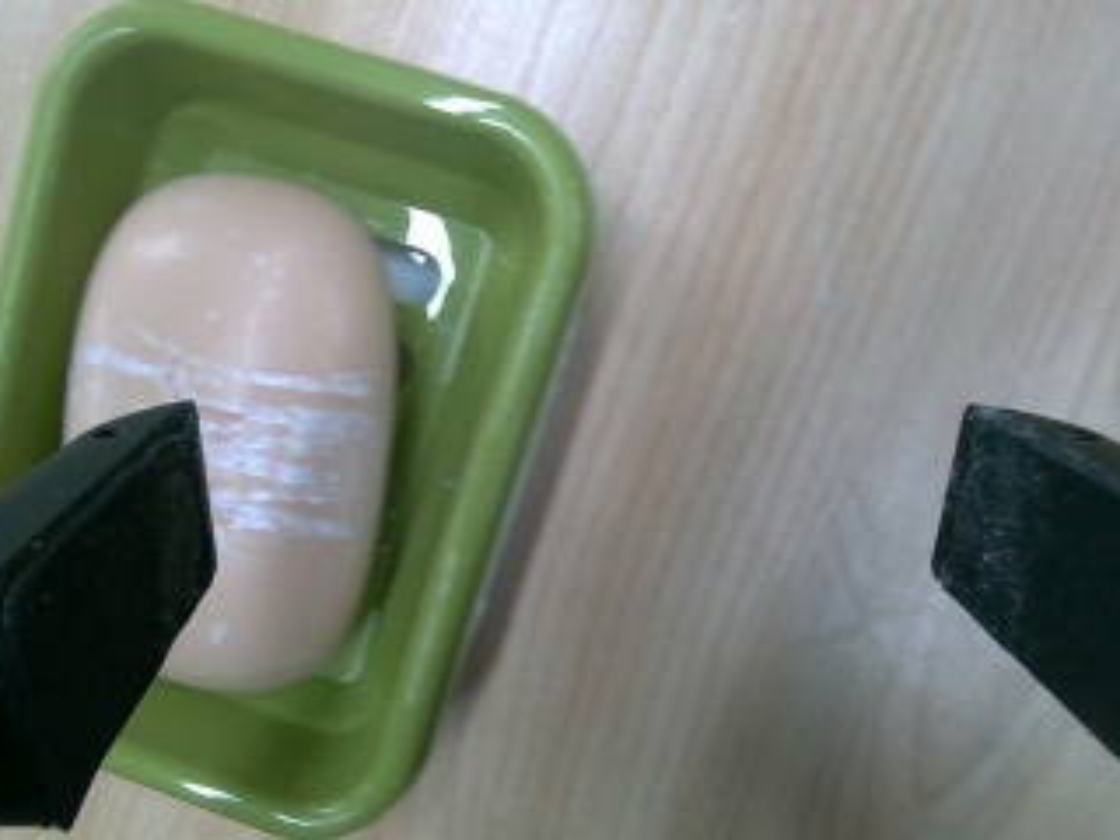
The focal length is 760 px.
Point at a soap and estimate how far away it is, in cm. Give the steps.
Location: (229, 421)
Endpoints: (191, 683), (263, 180)
Size in pixels = √((263 - 191)² + (683 - 180)²) = 508 px
Physical size ≈ 8.4 cm
Distance from the camera = focal length × physical size / size in pixels = 760 × 8.4 / 508 = 12.6 cm
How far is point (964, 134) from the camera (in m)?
0.135
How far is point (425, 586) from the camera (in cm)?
12.2
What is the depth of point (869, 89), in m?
0.136
